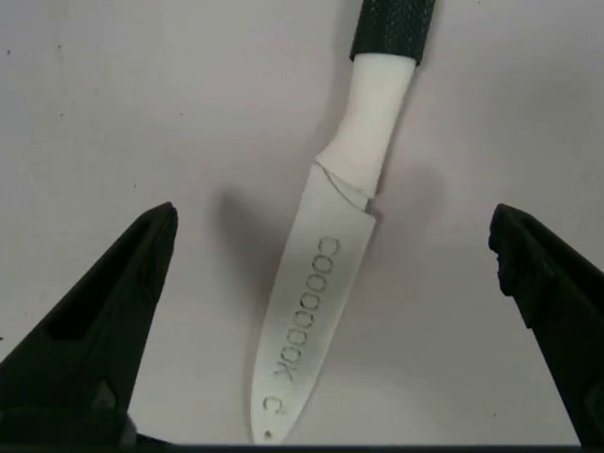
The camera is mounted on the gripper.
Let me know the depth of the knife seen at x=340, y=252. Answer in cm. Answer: 15.5 centimeters
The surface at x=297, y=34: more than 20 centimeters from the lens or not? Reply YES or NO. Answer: NO
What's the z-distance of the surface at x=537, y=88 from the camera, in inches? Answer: 5.9 inches
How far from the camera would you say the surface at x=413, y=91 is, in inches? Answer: 5.9 inches
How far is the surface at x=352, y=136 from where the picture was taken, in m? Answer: 0.146 meters
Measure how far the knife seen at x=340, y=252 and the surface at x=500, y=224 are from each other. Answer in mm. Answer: 58 millimeters
